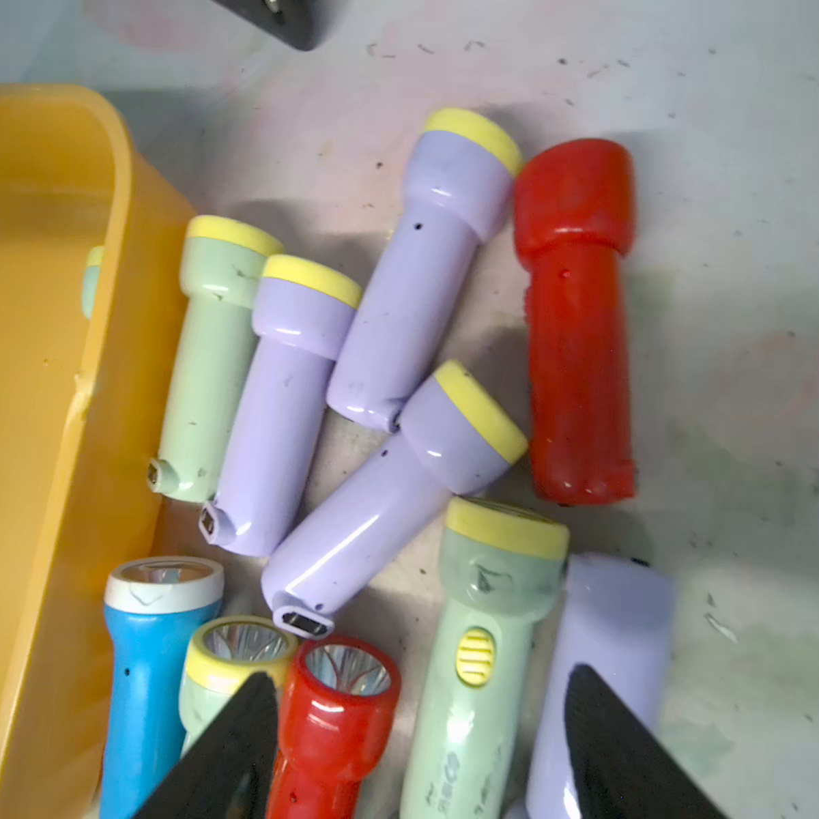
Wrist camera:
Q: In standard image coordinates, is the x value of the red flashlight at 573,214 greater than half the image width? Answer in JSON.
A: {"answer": "yes"}
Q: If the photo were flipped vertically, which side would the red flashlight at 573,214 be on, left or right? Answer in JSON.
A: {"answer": "right"}
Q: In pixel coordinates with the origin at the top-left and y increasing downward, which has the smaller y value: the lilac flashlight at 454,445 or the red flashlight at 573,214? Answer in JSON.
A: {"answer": "the red flashlight"}
